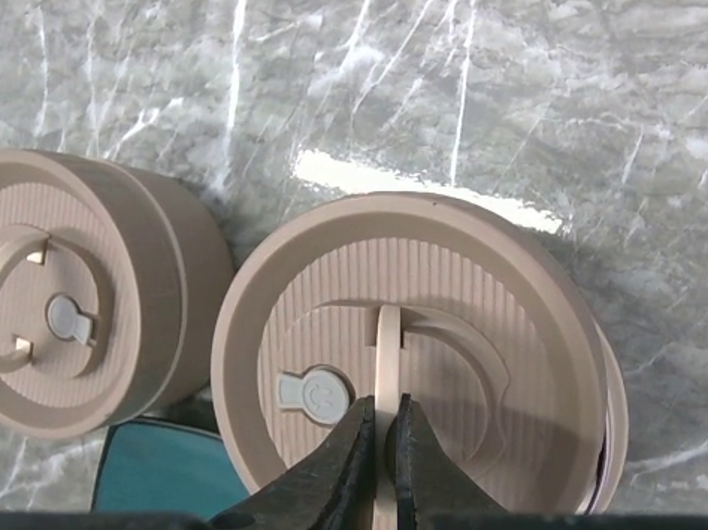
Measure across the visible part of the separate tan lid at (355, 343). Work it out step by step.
Real span: about 11.0 cm
Endpoints: (215, 333), (604, 362)
Span in pixels = sqrt((604 - 215)^2 + (362 - 333)^2) = 390 px
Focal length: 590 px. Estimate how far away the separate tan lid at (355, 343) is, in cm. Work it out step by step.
Depth = focal length * real span / span in pixels = 590 * 11.0 / 390 = 16.6 cm
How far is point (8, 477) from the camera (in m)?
0.352
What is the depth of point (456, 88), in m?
0.225
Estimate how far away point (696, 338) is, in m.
0.203
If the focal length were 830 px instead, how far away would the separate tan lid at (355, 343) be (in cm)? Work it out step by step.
Depth = focal length * real span / span in pixels = 830 * 11.0 / 390 = 23.4 cm
